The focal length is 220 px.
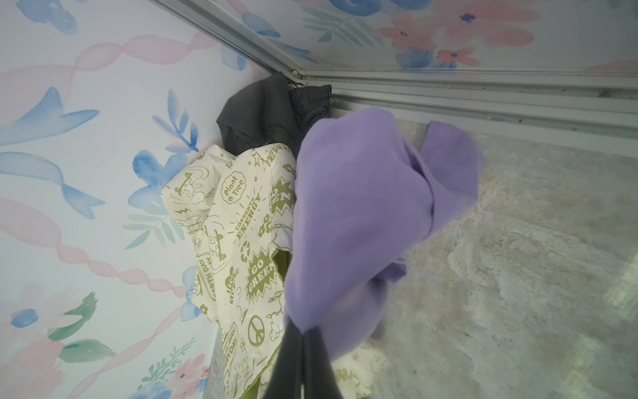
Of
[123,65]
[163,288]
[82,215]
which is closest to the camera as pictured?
[123,65]

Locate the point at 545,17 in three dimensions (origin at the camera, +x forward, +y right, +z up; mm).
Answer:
(179, 194, 136)

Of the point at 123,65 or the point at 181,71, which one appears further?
the point at 181,71

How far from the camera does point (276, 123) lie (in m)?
0.380

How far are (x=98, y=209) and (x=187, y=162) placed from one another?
0.151 meters

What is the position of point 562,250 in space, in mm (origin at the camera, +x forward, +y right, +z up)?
(196, 228, -41)

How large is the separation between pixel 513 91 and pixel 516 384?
28.7 centimetres

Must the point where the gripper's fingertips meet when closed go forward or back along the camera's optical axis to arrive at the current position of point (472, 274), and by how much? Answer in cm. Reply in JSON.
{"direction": "forward", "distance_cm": 14.2}

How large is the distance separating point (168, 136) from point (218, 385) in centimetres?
57.8

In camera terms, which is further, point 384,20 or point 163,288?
point 163,288

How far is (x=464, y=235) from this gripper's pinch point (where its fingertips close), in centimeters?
23.2

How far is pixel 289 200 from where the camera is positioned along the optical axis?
0.298 metres

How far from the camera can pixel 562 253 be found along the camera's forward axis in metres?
0.196

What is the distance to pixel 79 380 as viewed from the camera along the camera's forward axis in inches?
16.64

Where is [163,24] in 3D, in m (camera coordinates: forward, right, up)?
(0.332, -0.205, 0.245)

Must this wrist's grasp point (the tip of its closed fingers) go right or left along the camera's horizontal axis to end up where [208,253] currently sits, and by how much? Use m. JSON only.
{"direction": "left", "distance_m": 0.159}

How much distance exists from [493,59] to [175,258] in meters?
0.589

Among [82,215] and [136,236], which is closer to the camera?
[82,215]

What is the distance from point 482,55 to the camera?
248 mm

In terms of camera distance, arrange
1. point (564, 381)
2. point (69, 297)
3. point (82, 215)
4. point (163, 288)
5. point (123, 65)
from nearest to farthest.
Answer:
point (564, 381) < point (123, 65) < point (82, 215) < point (69, 297) < point (163, 288)

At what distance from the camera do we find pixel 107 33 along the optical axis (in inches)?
11.70

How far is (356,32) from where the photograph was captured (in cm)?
28.6

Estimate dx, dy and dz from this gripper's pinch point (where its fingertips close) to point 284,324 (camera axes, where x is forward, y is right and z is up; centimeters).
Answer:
(14.5, -1.8, -7.4)

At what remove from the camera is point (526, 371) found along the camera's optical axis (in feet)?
0.680

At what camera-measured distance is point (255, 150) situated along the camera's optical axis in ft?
1.121

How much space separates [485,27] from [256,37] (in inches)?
13.23

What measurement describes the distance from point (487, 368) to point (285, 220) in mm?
258
